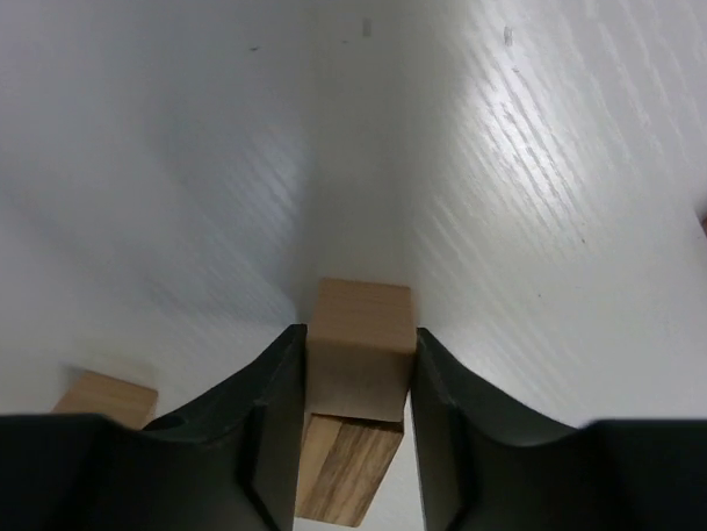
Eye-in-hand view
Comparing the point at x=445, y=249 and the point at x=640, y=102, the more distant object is the point at x=445, y=249.
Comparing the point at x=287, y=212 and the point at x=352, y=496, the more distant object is the point at x=352, y=496.
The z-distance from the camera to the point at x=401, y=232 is 133 mm.
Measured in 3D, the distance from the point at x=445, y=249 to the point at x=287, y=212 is 47 mm.
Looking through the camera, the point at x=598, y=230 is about 128 mm away.
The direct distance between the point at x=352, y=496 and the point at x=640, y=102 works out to 148 mm.
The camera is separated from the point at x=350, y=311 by 131 mm.
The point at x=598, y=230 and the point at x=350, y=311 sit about 75 mm from each other.
